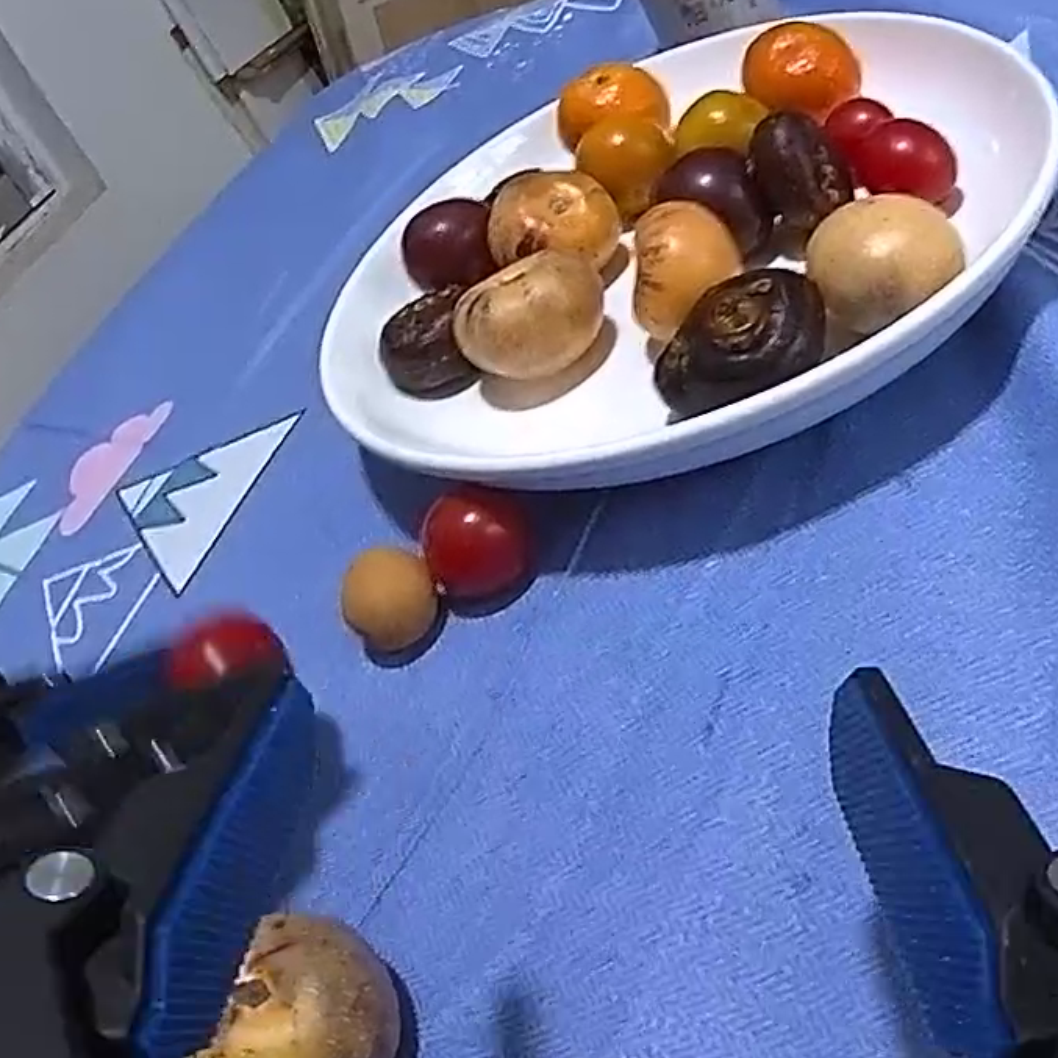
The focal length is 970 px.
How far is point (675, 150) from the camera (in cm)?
34.0
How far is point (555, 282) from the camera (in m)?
0.285
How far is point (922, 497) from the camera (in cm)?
21.9
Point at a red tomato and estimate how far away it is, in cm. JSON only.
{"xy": [478, 547], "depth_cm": 24.7}
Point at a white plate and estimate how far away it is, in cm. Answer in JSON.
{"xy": [610, 455], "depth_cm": 21.9}
